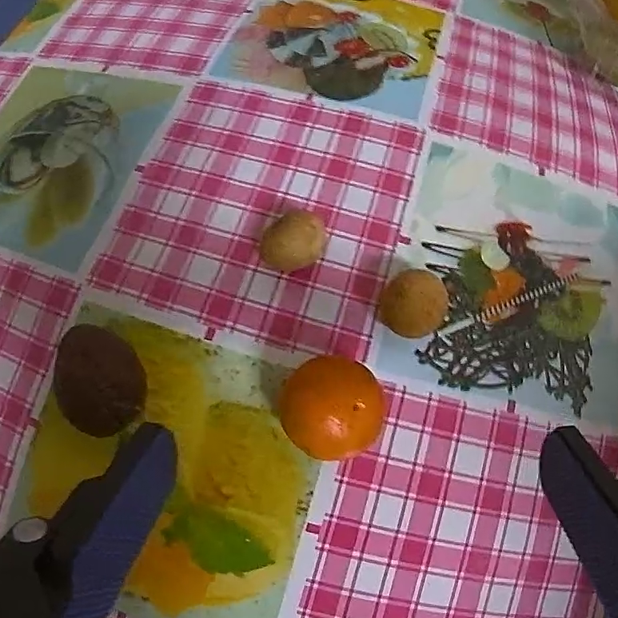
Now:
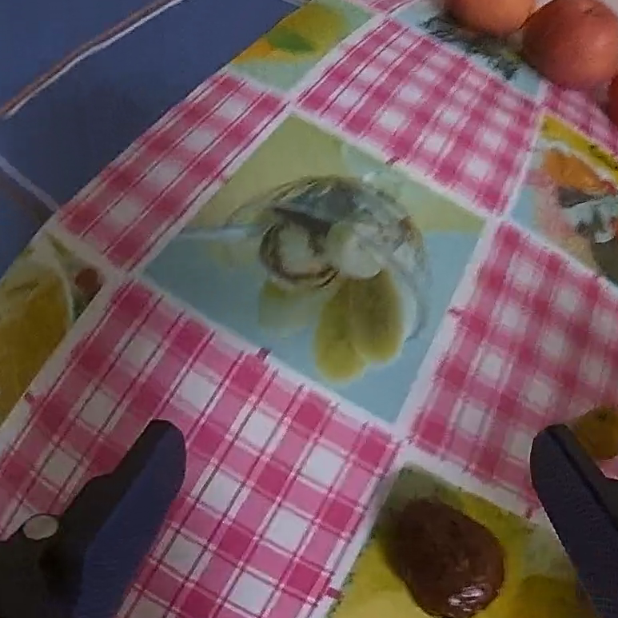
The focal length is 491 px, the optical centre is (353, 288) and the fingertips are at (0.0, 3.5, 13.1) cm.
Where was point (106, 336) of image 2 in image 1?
out of view
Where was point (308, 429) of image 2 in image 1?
[15, 291]
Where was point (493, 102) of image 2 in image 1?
out of view
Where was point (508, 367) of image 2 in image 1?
[189, 202]
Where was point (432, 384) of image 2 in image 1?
[113, 232]
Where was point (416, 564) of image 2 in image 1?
[63, 383]
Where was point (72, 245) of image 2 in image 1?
out of view
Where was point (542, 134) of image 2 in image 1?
out of view
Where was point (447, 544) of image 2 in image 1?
[79, 360]
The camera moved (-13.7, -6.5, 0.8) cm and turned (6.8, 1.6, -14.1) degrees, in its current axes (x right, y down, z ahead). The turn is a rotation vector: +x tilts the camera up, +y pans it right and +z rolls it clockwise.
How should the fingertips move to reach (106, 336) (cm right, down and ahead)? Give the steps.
Same point in image 1: out of view, so can't triangulate
Depth ≈ 16.6 cm
Right of the camera ≈ -9.2 cm
Down from the camera ≈ 1.8 cm
From the fingertips = (right, down, depth) − fingertips = (-9.2, 1.8, 16.6) − (0.0, 3.5, 13.1) = (-9.2, -1.7, 3.5) cm
Would the fingertips close on that exact spot? no
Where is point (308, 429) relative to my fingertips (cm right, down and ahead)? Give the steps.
Same point in image 1: (15, 291)
Lens distortion: too large to triangulate
Depth ≈ 17.0 cm
Right of the camera = (x − centre x) × depth ÷ focal length = (308 − 353) × 17.0 ÷ 491 = -1.6 cm
Down from the camera = (y − centre y) × depth ÷ focal length = (429 − 288) × 17.0 ÷ 491 = 4.9 cm
From the fingertips = (right, down, depth) − fingertips = (-1.6, 4.9, 17.0) − (0.0, 3.5, 13.1) = (-1.6, 1.4, 3.9) cm
Would the fingertips close on that exact spot? no
